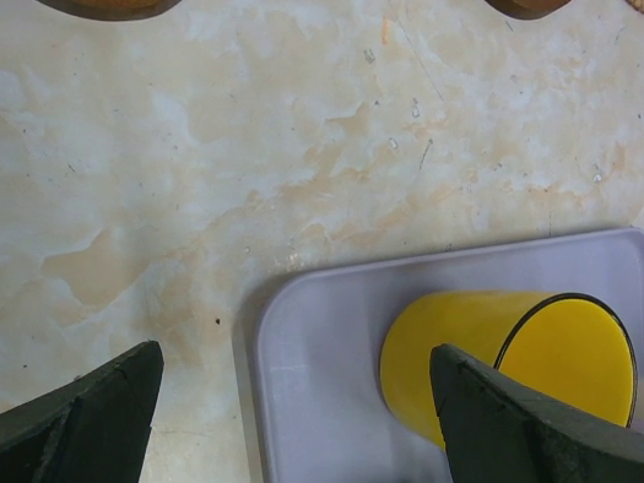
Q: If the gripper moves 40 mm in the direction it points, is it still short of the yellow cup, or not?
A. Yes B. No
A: A
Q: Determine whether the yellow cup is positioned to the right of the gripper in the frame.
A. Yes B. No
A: A
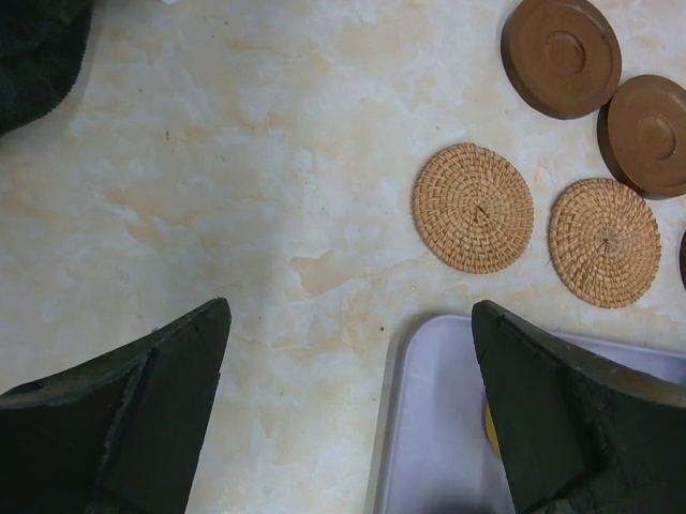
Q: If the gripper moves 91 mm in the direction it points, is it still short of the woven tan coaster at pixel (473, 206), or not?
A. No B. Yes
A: B
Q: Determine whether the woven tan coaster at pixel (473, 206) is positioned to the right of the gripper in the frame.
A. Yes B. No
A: A
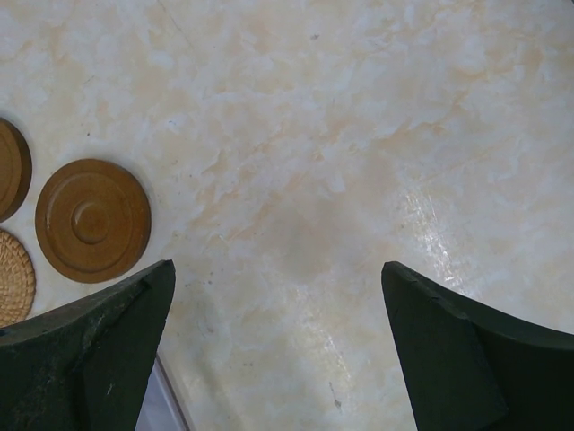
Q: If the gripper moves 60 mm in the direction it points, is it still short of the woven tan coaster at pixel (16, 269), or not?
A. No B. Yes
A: B
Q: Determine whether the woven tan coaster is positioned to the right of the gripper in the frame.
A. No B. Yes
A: A
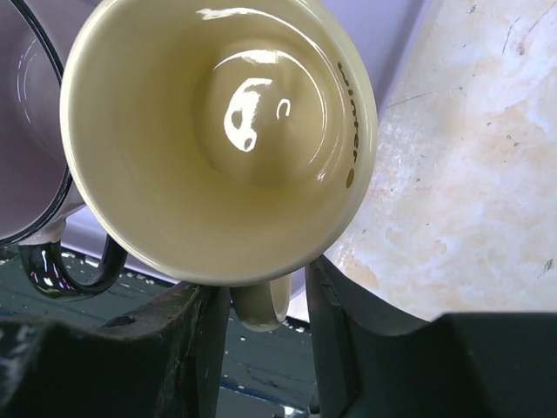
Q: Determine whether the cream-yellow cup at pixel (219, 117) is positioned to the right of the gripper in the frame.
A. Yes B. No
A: B
